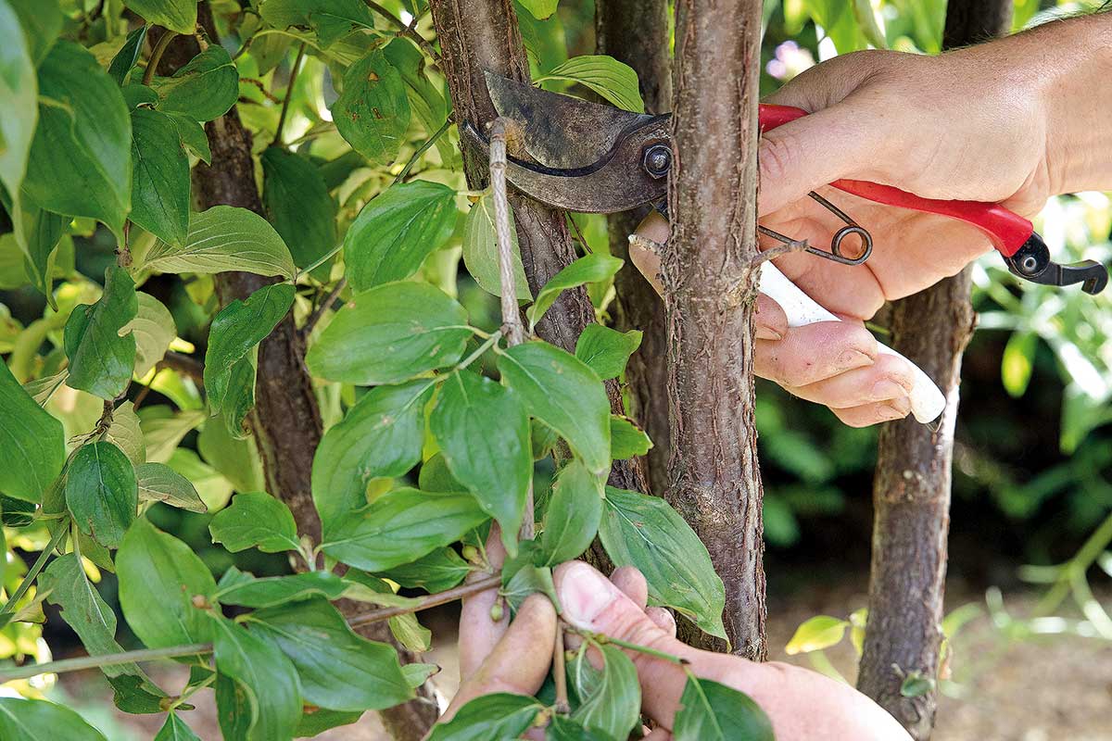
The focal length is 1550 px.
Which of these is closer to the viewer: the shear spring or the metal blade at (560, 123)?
the metal blade
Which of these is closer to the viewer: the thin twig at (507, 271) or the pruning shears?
the thin twig
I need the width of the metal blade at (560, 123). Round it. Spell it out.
two centimetres
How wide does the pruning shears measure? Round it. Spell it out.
six centimetres
